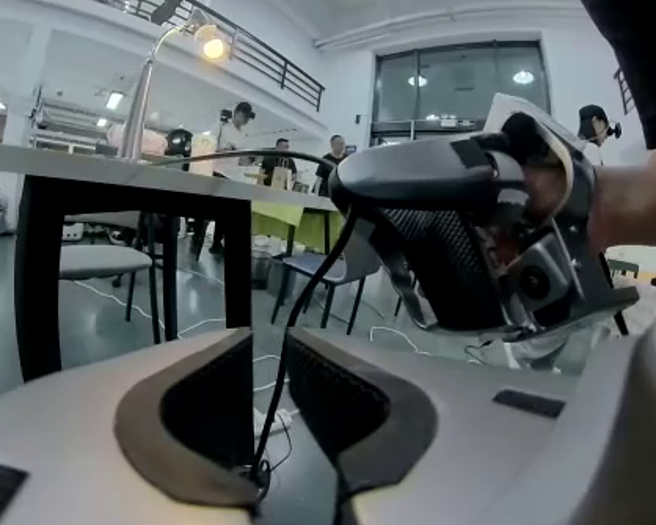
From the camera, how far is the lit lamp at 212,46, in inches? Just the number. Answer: 14.6
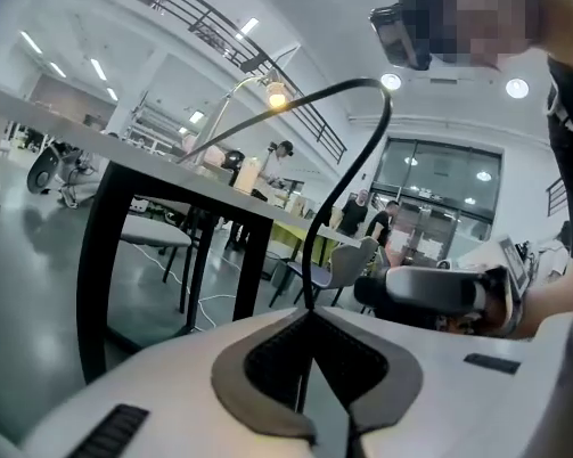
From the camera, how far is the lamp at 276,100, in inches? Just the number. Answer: 19.8
